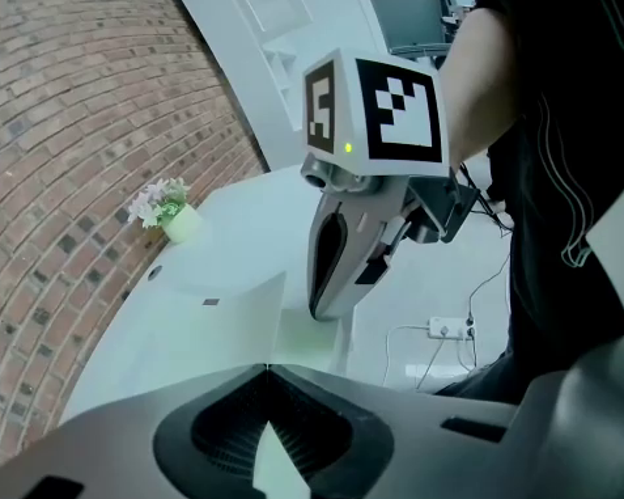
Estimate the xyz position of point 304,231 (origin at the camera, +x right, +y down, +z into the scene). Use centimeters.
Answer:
(-1.5, -3.6, 39.2)

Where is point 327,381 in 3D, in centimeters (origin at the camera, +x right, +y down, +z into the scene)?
(0.9, 6.0, 8.0)

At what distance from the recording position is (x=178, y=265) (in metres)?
0.441

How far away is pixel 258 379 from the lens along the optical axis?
0.088 meters

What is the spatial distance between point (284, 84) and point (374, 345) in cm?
150.6

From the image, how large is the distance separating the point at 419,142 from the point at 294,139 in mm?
1200

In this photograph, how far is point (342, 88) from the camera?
85 mm

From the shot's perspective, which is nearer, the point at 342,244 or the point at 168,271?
the point at 342,244

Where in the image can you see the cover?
(226, 313)

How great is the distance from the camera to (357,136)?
8.7 centimetres

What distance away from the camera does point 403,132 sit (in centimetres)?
9.1

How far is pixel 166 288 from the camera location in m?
0.384

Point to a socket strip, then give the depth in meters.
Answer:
[450,324], 0.846 meters

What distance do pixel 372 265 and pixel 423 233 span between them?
0.194 feet

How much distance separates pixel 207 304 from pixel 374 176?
1.097ft

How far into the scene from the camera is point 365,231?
0.133 metres

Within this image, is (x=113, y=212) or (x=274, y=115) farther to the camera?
(x=274, y=115)

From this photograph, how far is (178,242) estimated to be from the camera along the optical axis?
0.529 m

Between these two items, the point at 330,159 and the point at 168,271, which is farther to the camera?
the point at 168,271
